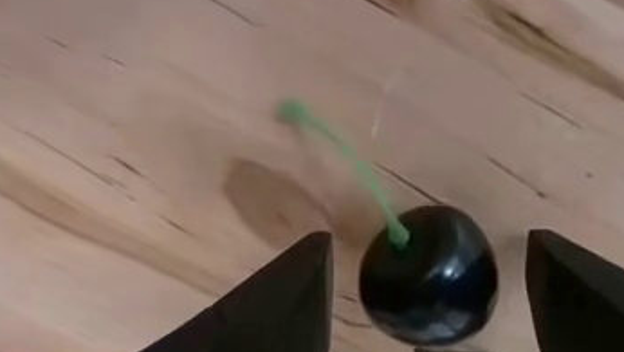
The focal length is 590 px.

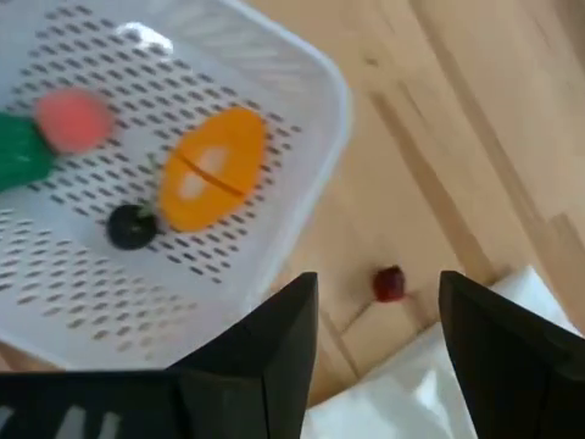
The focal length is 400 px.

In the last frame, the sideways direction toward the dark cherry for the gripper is left.
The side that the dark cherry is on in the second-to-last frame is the right.
